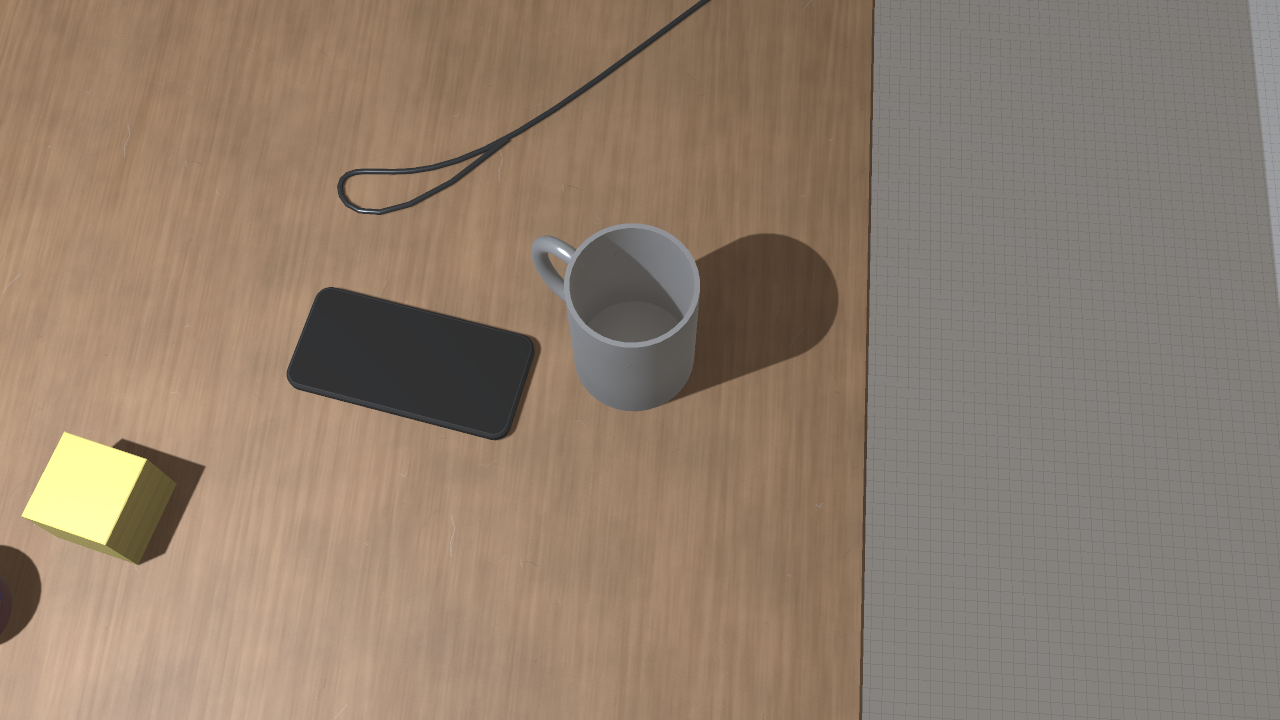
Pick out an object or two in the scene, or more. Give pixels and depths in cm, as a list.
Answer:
- mug [627, 305]: 84.7 cm
- block [100, 498]: 75.4 cm

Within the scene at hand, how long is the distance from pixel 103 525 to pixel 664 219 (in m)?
0.385

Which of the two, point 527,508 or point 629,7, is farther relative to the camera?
point 629,7

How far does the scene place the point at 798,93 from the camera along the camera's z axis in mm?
906

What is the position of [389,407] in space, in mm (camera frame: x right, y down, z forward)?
(-153, 29, 819)

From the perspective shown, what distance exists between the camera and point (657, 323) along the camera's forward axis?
2.762ft

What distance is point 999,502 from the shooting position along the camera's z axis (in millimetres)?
1494

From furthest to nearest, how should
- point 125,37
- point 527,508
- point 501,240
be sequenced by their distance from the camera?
point 125,37 > point 501,240 > point 527,508

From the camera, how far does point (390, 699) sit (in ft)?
2.508

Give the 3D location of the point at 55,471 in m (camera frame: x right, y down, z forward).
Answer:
(-0.330, 0.063, 0.760)

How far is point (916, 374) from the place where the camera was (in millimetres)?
1549

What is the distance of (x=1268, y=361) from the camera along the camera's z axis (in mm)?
1552

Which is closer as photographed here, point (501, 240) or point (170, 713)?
point (170, 713)

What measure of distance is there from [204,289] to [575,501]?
0.277m

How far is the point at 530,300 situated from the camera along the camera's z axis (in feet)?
2.797

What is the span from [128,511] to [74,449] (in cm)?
4.8

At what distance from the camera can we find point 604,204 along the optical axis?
877 mm

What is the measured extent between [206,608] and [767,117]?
47.1cm
